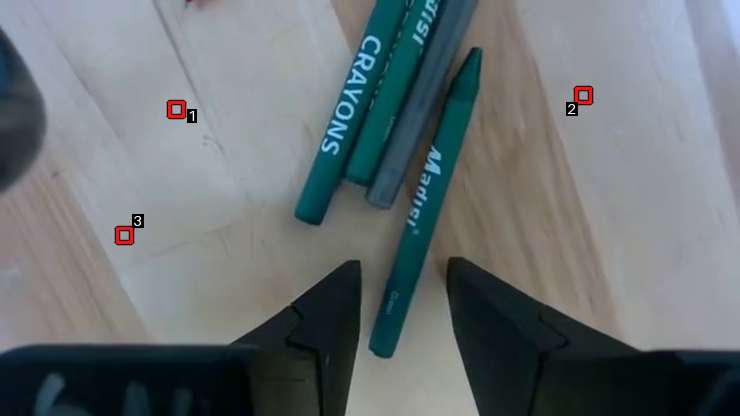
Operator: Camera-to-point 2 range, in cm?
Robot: 10.5
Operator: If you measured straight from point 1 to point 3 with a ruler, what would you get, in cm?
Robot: 3.9
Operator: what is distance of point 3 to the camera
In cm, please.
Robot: 10.6
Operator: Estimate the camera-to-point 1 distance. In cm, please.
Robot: 10.2
